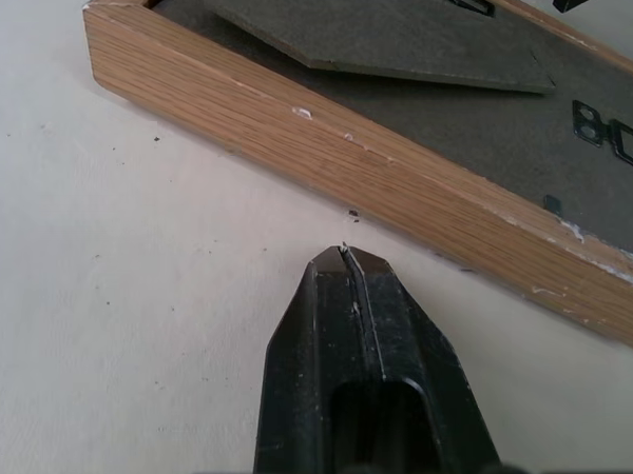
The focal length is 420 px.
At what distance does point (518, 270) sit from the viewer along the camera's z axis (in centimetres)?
11.4

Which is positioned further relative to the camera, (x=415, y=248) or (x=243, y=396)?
(x=415, y=248)

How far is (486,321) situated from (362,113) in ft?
0.221

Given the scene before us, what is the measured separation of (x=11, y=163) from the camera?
101 mm

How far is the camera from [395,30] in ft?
0.431

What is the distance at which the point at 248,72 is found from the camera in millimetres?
103

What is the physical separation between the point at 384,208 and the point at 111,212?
0.234 feet

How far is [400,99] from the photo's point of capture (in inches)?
4.80

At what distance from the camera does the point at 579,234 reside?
112mm

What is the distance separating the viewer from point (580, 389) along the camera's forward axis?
11.4cm

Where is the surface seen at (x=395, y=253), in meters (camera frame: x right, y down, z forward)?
(0.022, 0.005, 0.118)

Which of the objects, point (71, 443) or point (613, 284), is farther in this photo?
point (613, 284)

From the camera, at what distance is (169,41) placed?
10.3 cm

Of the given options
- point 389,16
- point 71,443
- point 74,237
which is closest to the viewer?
point 71,443

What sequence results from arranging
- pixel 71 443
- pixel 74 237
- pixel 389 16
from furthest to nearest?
pixel 389 16, pixel 74 237, pixel 71 443

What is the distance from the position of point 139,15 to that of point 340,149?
62mm

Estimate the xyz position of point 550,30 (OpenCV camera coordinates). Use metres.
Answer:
(0.113, -0.100, 0.201)

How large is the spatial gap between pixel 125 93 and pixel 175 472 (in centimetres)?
9.7

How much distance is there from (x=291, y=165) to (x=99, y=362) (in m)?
0.066

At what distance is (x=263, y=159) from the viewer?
4.50 inches

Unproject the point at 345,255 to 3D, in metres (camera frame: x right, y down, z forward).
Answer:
(0.007, 0.004, 0.097)

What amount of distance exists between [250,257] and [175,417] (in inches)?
1.63
